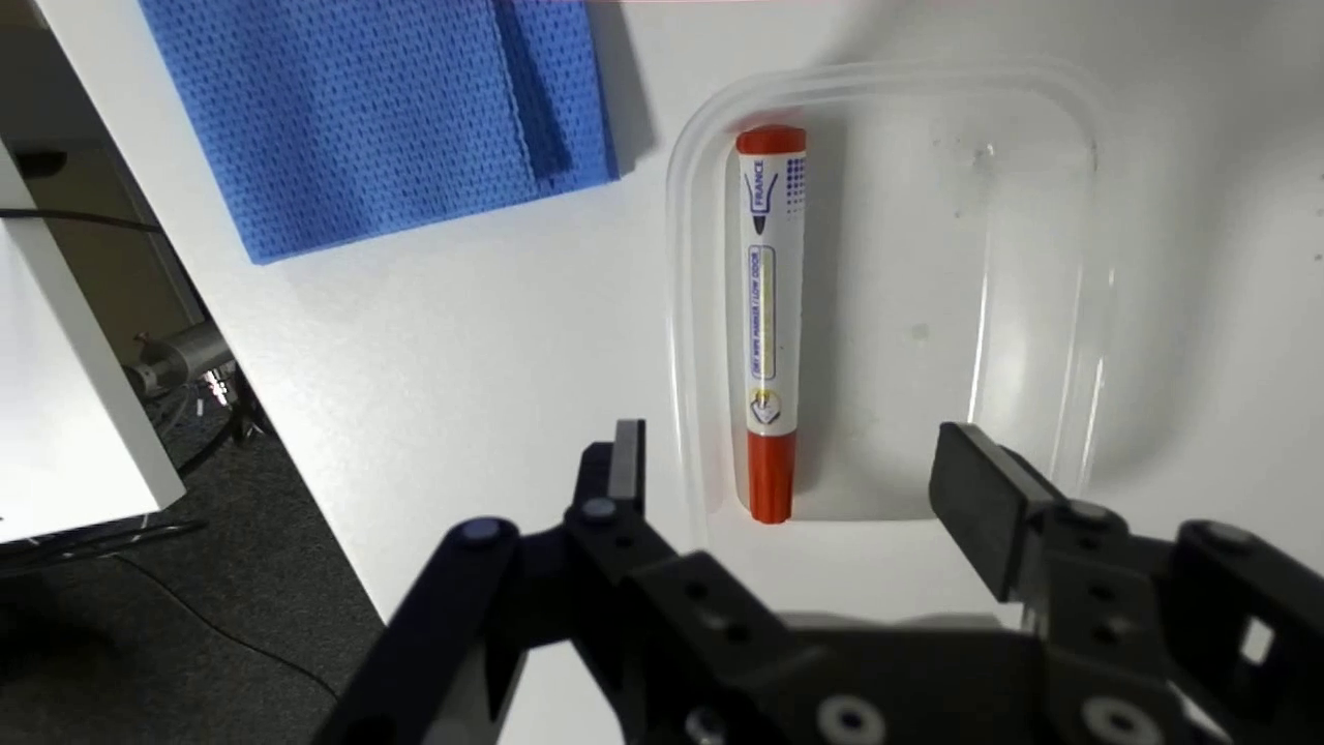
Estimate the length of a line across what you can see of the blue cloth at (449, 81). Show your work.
Real size ≈ 12.8 cm
Endpoints: (197, 132), (592, 53)
Apparent size = √((592 − 197)² + (132 − 53)²) = 403 px
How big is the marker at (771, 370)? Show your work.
Real size ≈ 13.5 cm
Endpoints: (771, 125), (771, 523)
Apparent size = 523 − 125 = 398 px
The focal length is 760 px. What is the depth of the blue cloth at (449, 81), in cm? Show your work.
Depth = focal length × real size / apparent size = 760 × 12.8 / 403 = 24.1 cm
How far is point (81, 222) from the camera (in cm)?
51.9
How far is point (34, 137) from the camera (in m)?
0.540
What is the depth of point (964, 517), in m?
0.154
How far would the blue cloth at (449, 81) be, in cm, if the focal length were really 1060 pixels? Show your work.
Depth = focal length × real size / apparent size = 1060 × 12.8 / 403 = 33.7 cm
